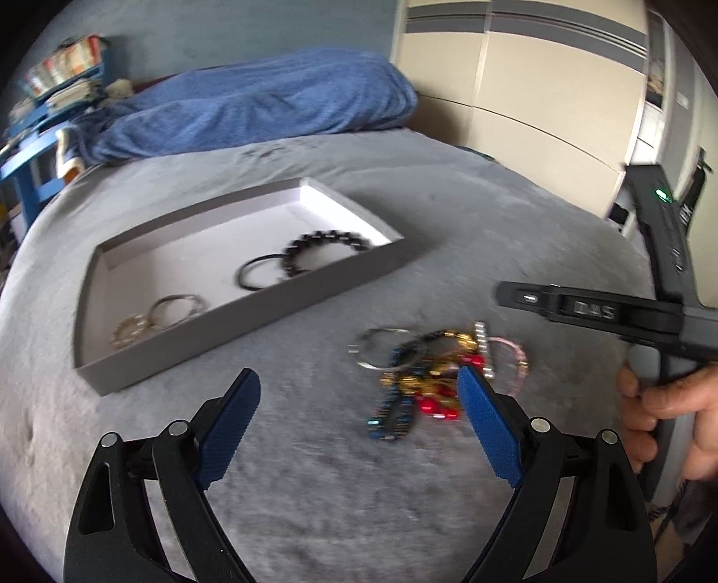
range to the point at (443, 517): 0.109 m
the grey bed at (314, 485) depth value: 0.122 m
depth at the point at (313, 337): 0.199 m
